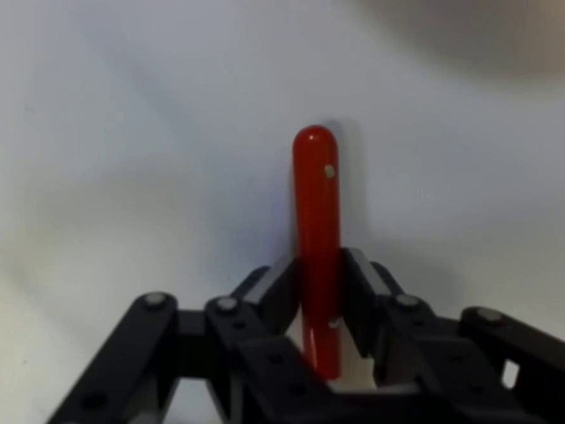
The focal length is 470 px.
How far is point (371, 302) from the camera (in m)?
0.136
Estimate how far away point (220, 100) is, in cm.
17.3
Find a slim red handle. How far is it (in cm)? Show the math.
Position in the image: (315, 184)
Edge pixels: (296, 253), (340, 252)
Span in pixels = √((340 − 296)² + (253 − 252)²) = 44 px
True span ≈ 1.5 cm
Distance = focal length × true span / span in pixels = 470 × 1.5 / 44 = 16.0 cm
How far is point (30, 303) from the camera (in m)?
0.176
